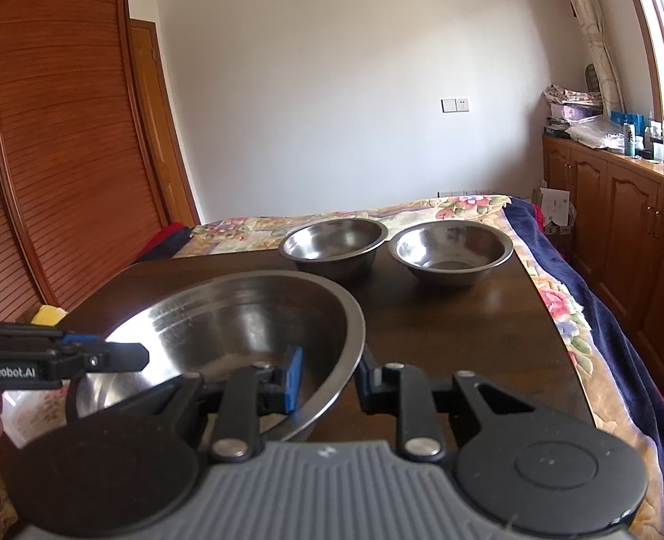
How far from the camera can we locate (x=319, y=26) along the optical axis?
1654 mm

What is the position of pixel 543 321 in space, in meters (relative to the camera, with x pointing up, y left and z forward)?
(-0.044, -0.185, 0.242)

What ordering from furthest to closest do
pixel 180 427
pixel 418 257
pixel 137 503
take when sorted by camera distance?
pixel 418 257 → pixel 180 427 → pixel 137 503

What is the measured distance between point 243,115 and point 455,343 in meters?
2.22

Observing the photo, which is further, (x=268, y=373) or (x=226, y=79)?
(x=226, y=79)

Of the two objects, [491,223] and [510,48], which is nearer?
[491,223]

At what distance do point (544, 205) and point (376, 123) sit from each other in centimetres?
115.8

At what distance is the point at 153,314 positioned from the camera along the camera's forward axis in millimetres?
181

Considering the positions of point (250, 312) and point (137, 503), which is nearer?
point (137, 503)

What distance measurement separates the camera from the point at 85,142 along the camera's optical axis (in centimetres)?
88.6

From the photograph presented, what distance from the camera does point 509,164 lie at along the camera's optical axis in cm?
182.2

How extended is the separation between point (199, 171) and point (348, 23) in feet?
4.96

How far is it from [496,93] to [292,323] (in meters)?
2.12

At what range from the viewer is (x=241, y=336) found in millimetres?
194

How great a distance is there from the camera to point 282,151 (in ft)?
6.88

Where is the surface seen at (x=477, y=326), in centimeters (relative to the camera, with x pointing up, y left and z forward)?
(-4.8, -12.5, 25.8)

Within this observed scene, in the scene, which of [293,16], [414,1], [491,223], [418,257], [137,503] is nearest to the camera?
[137,503]

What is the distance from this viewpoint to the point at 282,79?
1.86m

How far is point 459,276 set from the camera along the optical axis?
0.933 ft

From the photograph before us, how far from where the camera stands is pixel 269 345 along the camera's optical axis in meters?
0.19

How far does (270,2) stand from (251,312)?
7.594ft

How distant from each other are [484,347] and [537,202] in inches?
76.11

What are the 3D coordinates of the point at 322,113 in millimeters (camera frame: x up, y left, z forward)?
(999, 57, 1932)
